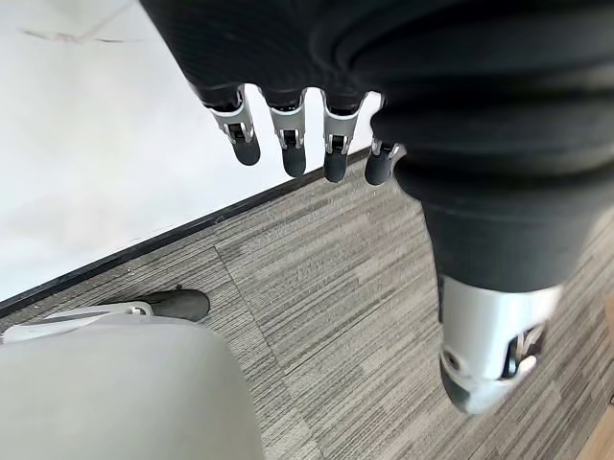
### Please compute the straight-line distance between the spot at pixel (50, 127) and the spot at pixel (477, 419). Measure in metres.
About 1.020 m

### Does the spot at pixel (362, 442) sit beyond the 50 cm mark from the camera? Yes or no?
Yes

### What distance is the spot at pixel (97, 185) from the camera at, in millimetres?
About 321 mm

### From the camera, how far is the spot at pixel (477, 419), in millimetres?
About 807 mm

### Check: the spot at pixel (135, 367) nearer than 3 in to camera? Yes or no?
No

